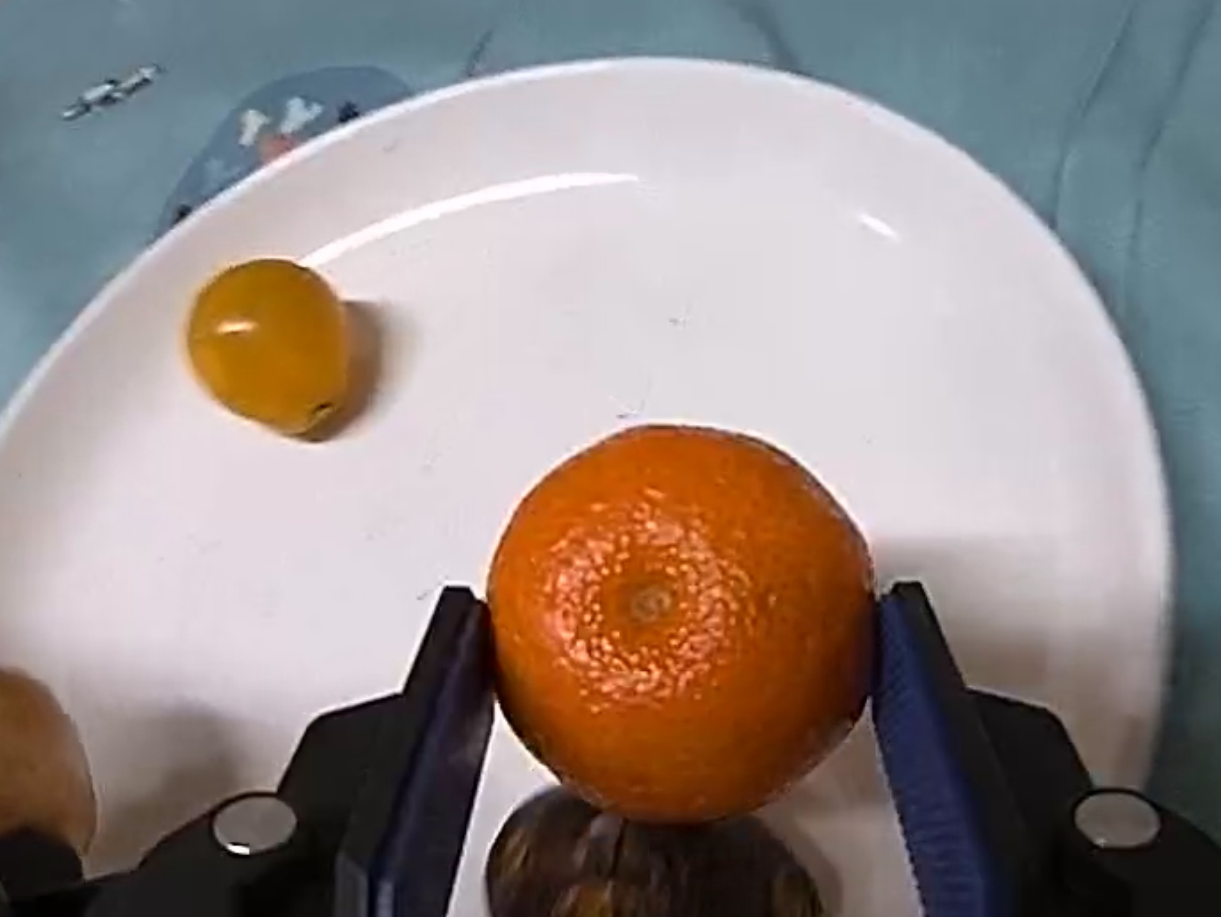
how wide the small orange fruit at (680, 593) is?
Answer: Probably around 40 millimeters.
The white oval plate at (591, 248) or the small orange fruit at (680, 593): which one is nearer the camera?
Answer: Should be the small orange fruit.
